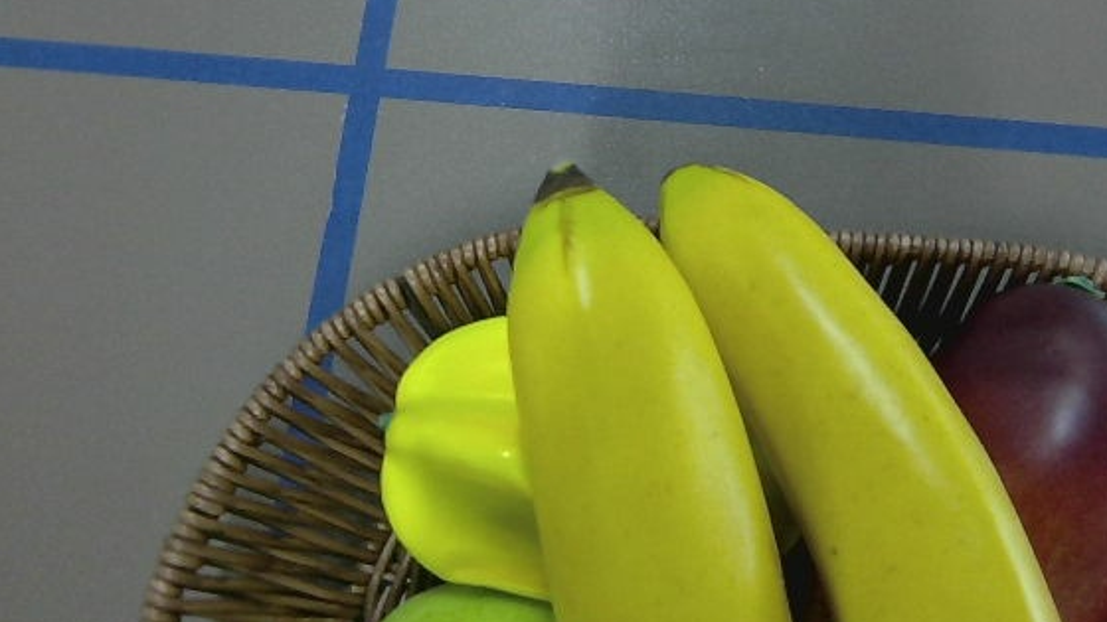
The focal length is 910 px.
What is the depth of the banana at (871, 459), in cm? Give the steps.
Real size: about 2.9 cm
Opposite edges: (786, 492), (965, 424)
Size in pixels = sqrt((965 - 786)^2 + (492 - 424)^2) = 191 px
Depth = focal length * real size / size in pixels = 910 * 2.9 / 191 = 13.8 cm
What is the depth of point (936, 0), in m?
0.298
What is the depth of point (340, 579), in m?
0.251
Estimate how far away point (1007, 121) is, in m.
0.288
